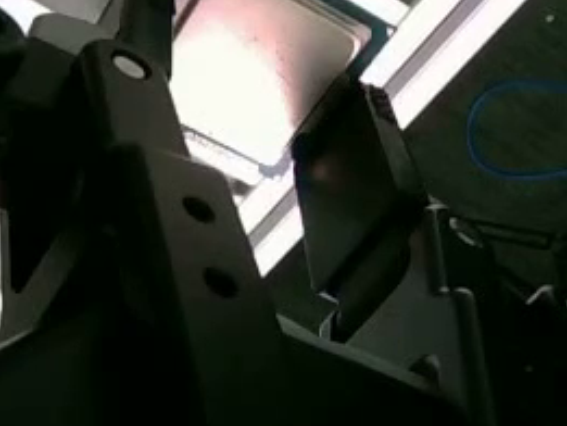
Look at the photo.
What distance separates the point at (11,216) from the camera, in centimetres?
10.9
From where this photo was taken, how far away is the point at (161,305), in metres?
0.076
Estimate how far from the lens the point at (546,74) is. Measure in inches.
54.6
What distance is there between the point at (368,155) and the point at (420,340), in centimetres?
4.2
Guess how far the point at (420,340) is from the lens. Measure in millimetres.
104
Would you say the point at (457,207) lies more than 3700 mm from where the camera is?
no
